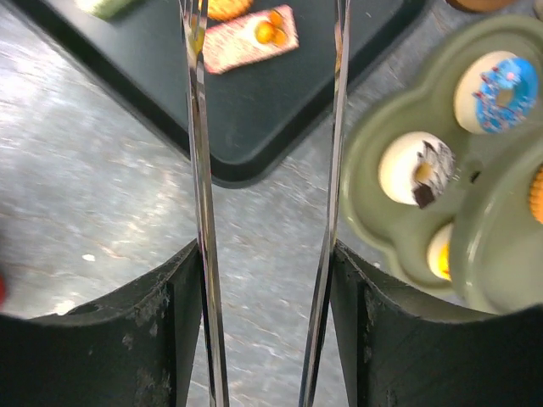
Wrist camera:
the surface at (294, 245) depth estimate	33.5 centimetres
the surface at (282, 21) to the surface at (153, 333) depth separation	14.4 centimetres
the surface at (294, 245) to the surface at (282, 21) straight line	20.0 centimetres
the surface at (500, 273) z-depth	20.4 centimetres
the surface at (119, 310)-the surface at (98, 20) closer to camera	The surface at (119, 310)
